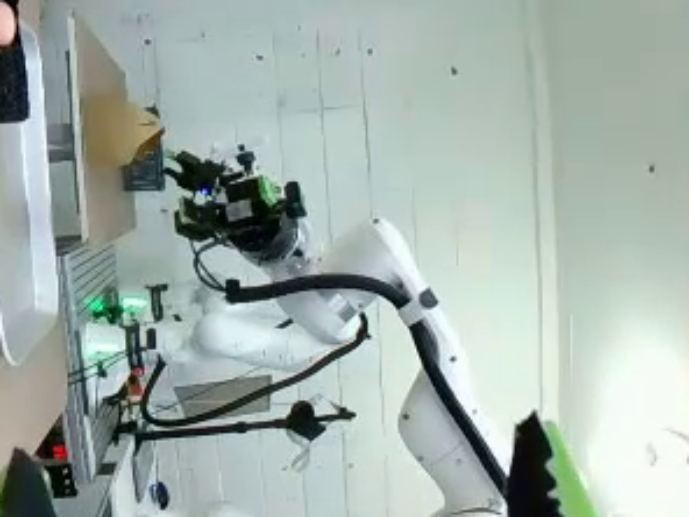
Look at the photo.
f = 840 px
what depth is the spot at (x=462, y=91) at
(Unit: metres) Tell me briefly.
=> 4.15 metres, roughly.
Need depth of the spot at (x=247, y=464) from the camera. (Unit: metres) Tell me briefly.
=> 3.91 metres.
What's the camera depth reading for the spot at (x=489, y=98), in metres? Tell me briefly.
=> About 4.15 metres.
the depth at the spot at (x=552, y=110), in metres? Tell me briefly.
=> Depth: 3.86 metres.
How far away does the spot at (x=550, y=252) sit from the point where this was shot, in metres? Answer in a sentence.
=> I'd estimate 4.06 metres.
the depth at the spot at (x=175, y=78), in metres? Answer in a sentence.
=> I'd say 4.06 metres.
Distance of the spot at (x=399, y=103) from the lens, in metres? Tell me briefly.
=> Somewhere near 4.15 metres.
